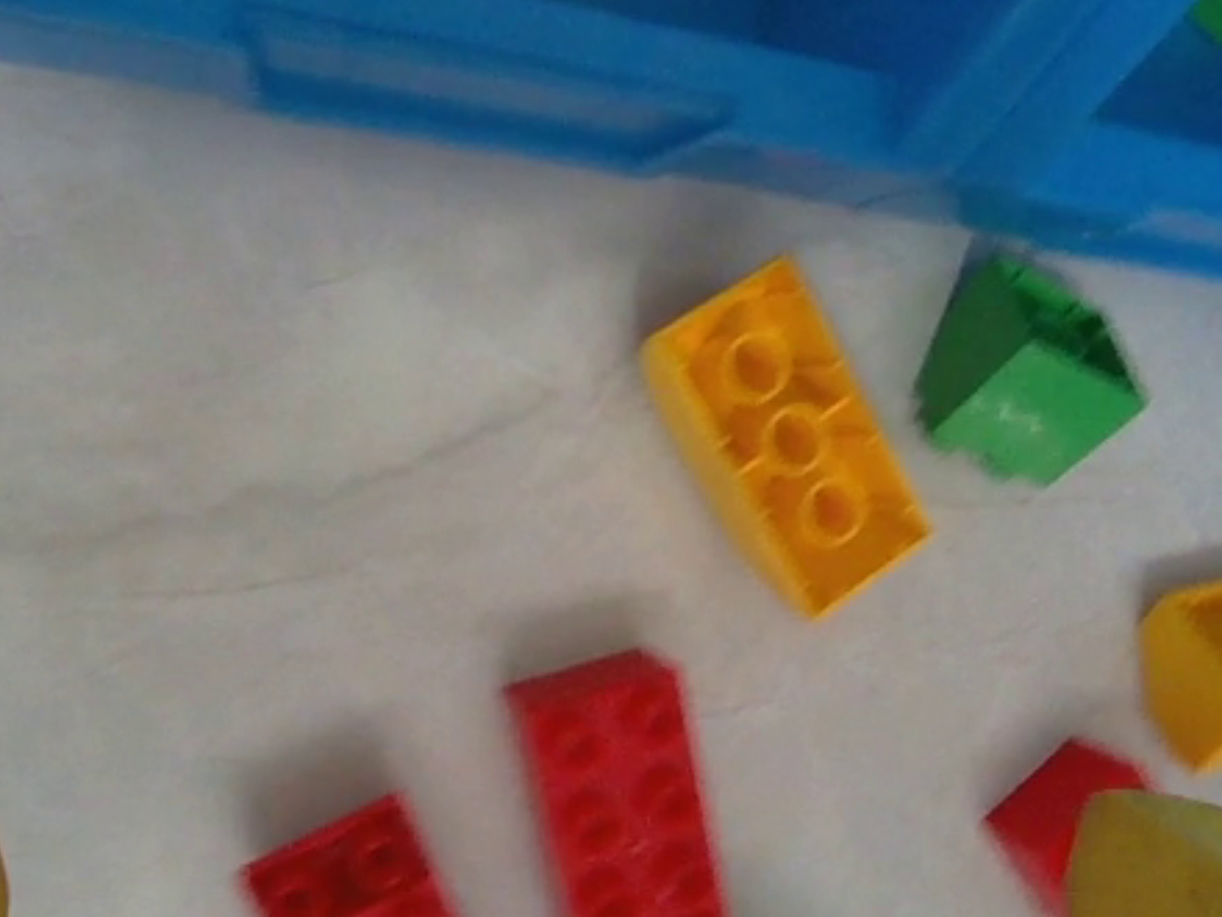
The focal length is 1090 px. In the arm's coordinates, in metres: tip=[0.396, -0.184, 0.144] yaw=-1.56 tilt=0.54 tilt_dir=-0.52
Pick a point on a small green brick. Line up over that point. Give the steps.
Small green brick: pixel (1023, 384)
Spot straight below the gripper: (344, 630)
Offset right in the image ≈ 0.130 m
Offset up in the image ≈ 0.047 m
Image right, in the arm's axes = (cos(yaw), sin(yaw)) = (cos(-1.56), sin(-1.56)) = (0.011, -1.000)
Image up, in the arm's axes = (-sin(yaw), cos(yaw)) = (1.000, 0.011)
Move = offset right · image right + offset up · image up = 0.130 · (0.011, -1.000) + 0.047 · (1.000, 0.011) = (0.048, -0.129) m
New position = tip + move = (0.396, -0.184) + (0.048, -0.129) = (0.444, -0.313) m
Distance to move = √(0.048² + (-0.129)²) = 0.138 m
Lined up already (within 0.02 m)? 0.138 ≥ 0.02, so no
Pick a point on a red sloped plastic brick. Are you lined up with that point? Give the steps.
Red sloped plastic brick: pixel (604, 723)
Spot straight below the gripper: (344, 630)
Offset right in the image ≈ 0.046 m
Offset up in the image ≈ -0.017 m
Image right, in the arm's axes = (cos(yaw), sin(yaw)) = (cos(-1.56), sin(-1.56)) = (0.011, -1.000)
Image up, in the arm's axes = (-sin(yaw), cos(yaw)) = (1.000, 0.011)
Move = offset right · image right + offset up · image up = 0.046 · (0.011, -1.000) + (-0.017) · (1.000, 0.011) = (-0.016, -0.046) m
New position = tip + move = (0.396, -0.184) + (-0.016, -0.046) = (0.380, -0.230) m
Distance to move = √((-0.016)² + (-0.046)²) = 0.049 m
Lined up (within 0.02 m)? 0.049 ≥ 0.02, so no
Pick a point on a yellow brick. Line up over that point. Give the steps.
Yellow brick: pixel (765, 409)
Spot straight below the gripper: (344, 630)
Offset right in the image ≈ 0.076 m
Offset up in the image ≈ 0.041 m
Image right, in the arm's axes = (cos(yaw), sin(yaw)) = (cos(-1.56), sin(-1.56)) = (0.011, -1.000)
Image up, in the arm's axes = (-sin(yaw), cos(yaw)) = (1.000, 0.011)
Move = offset right · image right + offset up · image up = 0.076 · (0.011, -1.000) + 0.041 · (1.000, 0.011) = (0.042, -0.076) m
New position = tip + move = (0.396, -0.184) + (0.042, -0.076) = (0.438, -0.260) m
Distance to move = √(0.042² + (-0.076)²) = 0.087 m
Lined up already (within 0.02 m)? 0.087 ≥ 0.02, so no
